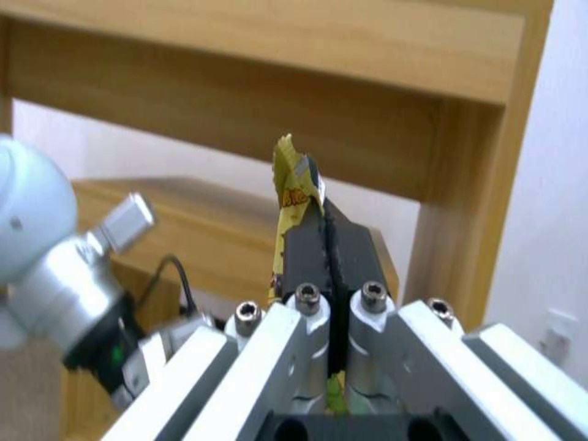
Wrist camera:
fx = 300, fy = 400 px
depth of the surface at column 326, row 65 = 15.2 in
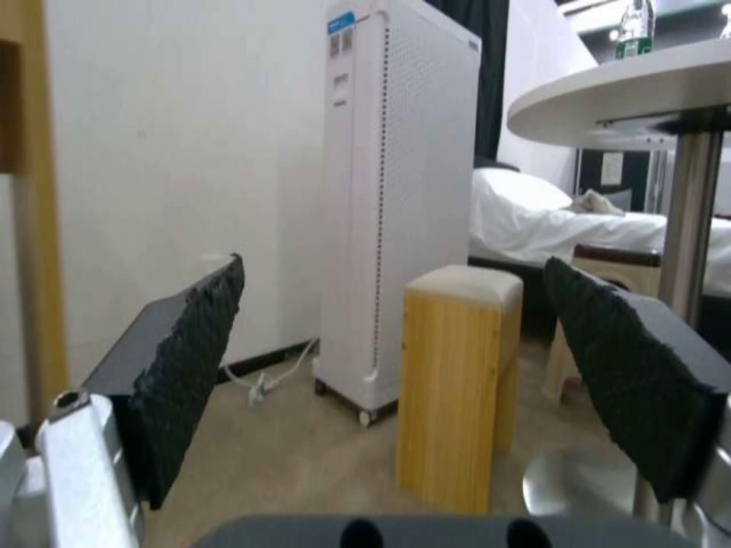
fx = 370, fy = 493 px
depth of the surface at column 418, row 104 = 46.2 in
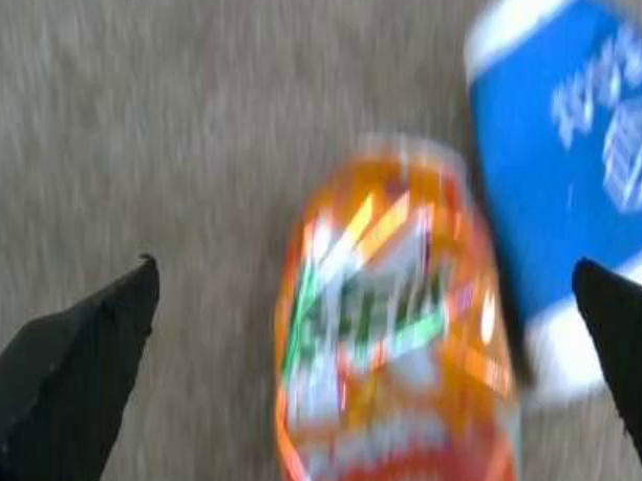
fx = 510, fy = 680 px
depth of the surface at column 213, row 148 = 8.9 in
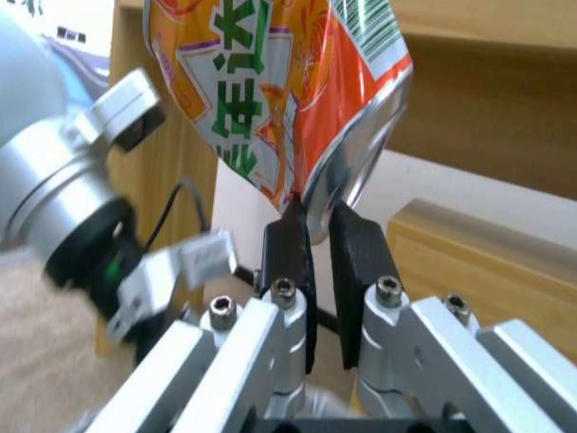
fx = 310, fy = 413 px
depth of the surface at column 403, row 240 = 17.8 in
